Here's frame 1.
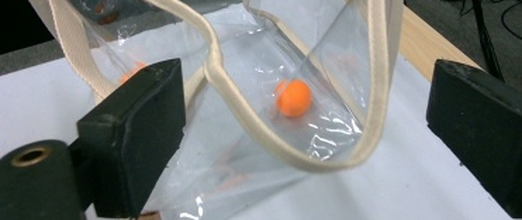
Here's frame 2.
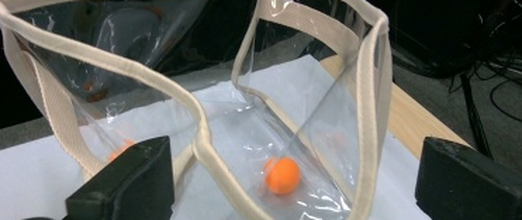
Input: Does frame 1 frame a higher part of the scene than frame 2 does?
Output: no
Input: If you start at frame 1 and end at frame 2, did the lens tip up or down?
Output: up
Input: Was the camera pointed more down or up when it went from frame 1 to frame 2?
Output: up
